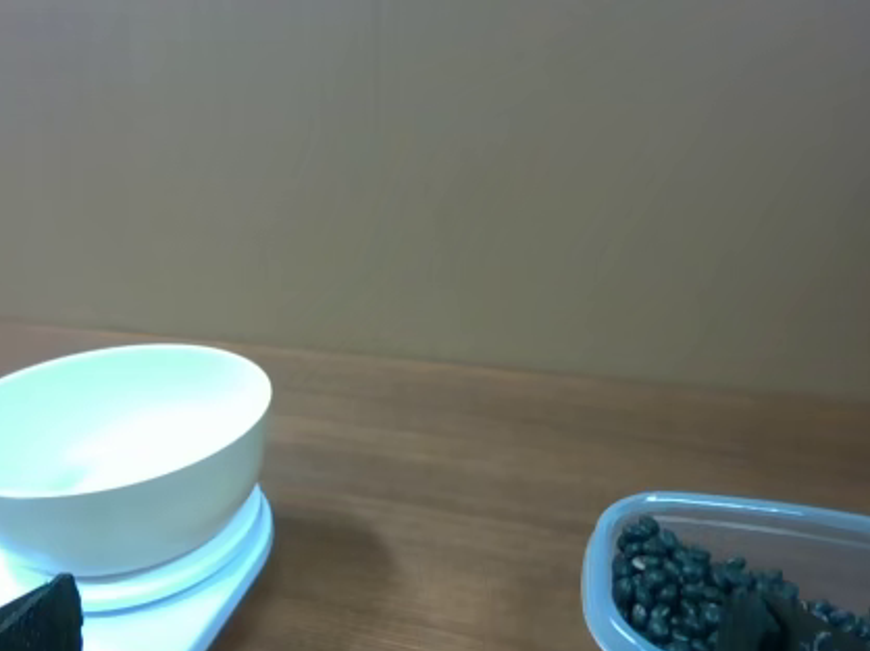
Horizontally, the gripper falls on this side of the white scale at [159, 610] in the photo: right
Vertical direction in the photo, the bowl at [94, 458] to the white scale at [159, 610]: down.
The correct sideways move for the gripper to avoid the bowl at [94, 458] is to the right.
